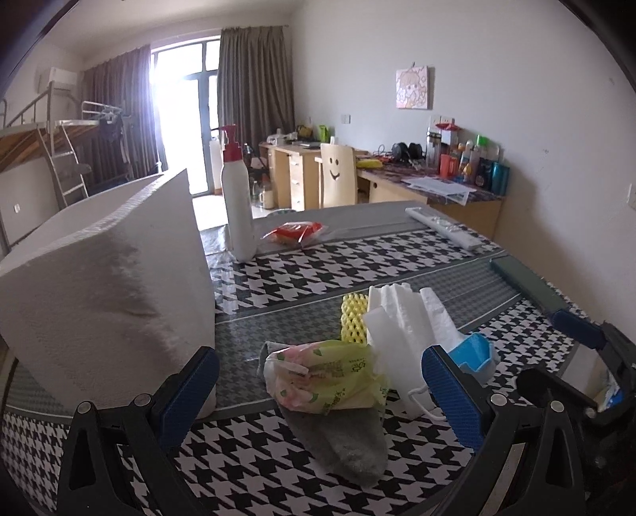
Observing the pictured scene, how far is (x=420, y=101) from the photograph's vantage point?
1.12 meters

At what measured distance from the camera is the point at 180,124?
2681 millimetres

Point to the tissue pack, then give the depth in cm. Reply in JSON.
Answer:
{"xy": [329, 380], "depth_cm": 14.9}

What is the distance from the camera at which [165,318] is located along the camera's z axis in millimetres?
112

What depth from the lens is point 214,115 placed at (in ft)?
9.28

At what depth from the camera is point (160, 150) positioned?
267.7 cm

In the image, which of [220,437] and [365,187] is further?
[365,187]

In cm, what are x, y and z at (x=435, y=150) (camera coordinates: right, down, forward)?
(57.8, -63.1, 101.1)

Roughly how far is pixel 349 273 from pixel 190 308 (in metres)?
0.22

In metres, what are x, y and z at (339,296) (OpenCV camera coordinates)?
(0.023, 0.023, 0.290)

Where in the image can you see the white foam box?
(107, 285)

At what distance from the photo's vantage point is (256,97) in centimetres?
278.6

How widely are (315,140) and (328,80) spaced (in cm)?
79.0

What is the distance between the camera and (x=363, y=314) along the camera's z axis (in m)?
0.22

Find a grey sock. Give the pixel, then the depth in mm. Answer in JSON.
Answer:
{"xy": [342, 441], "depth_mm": 135}

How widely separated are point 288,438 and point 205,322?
0.12 meters

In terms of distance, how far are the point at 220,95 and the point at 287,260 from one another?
3633 mm

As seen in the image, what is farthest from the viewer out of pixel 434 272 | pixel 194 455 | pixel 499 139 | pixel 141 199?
pixel 499 139

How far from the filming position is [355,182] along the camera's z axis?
103.5 centimetres

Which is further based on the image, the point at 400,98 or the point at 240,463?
the point at 400,98
